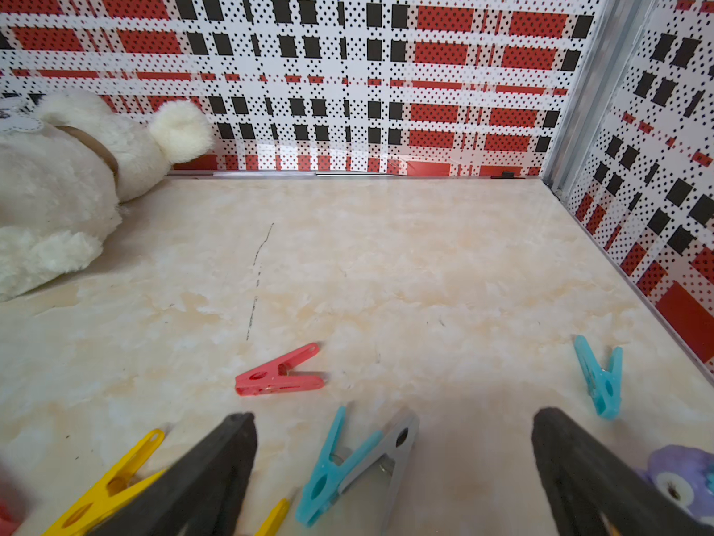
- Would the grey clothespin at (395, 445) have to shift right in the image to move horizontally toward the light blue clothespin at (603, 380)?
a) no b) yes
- b
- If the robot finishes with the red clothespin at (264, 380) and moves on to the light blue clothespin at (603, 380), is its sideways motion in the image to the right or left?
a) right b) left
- a
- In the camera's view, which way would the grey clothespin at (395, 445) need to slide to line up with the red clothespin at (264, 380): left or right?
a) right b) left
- b
